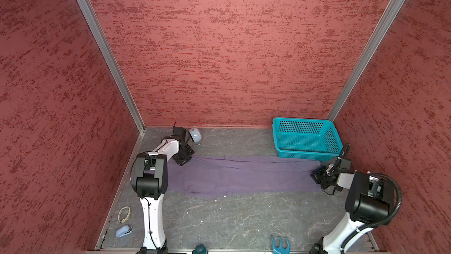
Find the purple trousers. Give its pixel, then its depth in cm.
(201, 176), 99.5 cm
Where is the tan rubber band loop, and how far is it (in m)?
(123, 220), 0.845 m
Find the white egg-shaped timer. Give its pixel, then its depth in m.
(195, 135), 1.098 m
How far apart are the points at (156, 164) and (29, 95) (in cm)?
40.4
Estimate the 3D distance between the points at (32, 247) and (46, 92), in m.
0.465
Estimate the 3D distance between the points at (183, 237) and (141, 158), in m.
0.424
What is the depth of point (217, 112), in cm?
117.7
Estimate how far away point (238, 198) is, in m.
0.939
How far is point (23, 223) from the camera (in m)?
0.538
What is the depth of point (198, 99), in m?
1.093
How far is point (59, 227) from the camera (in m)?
0.656
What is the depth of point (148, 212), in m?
0.616
